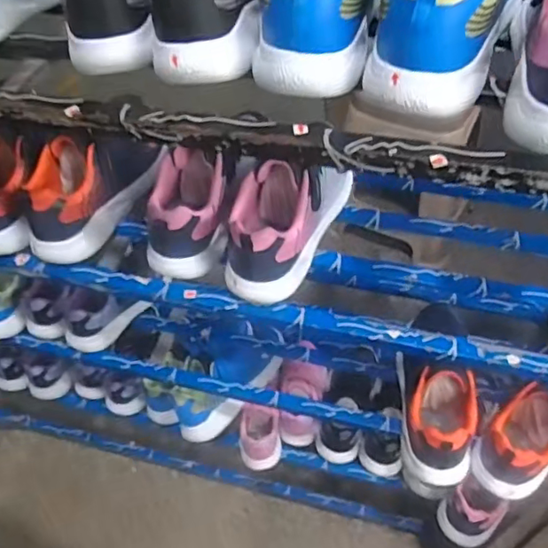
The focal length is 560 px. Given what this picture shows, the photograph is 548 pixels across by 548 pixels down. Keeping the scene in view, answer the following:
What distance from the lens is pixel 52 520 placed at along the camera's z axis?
1.276 meters

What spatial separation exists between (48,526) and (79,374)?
0.465 m

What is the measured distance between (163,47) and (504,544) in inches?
46.03

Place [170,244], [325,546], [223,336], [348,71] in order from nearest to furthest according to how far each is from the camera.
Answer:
[348,71], [170,244], [223,336], [325,546]

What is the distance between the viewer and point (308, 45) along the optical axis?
0.390 meters

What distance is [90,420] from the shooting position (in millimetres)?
1334

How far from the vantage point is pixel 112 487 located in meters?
1.317

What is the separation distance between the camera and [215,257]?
2.053ft

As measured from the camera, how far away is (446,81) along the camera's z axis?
376mm

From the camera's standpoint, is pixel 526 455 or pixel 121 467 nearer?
pixel 526 455

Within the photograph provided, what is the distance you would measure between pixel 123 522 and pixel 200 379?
2.076 feet

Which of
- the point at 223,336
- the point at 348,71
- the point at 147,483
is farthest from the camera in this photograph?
the point at 147,483

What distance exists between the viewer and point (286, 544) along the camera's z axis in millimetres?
1199

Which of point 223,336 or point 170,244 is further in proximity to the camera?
point 223,336

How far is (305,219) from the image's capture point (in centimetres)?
58.4

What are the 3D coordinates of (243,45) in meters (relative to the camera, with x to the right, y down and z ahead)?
(-0.023, -0.171, 0.421)

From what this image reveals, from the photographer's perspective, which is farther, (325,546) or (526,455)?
(325,546)

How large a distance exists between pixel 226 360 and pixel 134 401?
0.697ft

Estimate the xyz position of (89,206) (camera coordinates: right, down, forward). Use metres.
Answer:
(-0.210, -0.077, 0.639)

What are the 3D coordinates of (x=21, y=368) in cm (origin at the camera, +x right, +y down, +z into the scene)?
(-47.4, 17.7, 105.7)

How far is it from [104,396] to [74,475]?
43.3cm

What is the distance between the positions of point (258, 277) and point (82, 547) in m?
0.965

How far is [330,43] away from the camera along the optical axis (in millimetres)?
391
